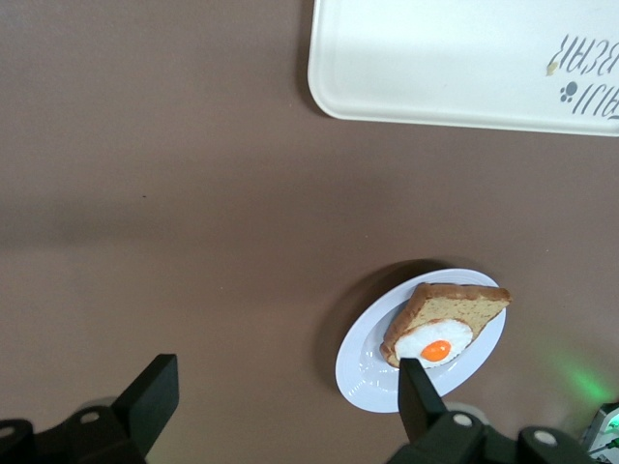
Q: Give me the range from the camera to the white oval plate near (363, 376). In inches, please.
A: About 17.5 inches.
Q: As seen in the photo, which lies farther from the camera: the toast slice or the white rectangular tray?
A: The toast slice.
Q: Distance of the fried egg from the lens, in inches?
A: About 16.6 inches.
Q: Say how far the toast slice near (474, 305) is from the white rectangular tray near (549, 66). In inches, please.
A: About 9.6 inches.
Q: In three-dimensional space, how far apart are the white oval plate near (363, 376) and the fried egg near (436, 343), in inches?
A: About 3.7 inches.
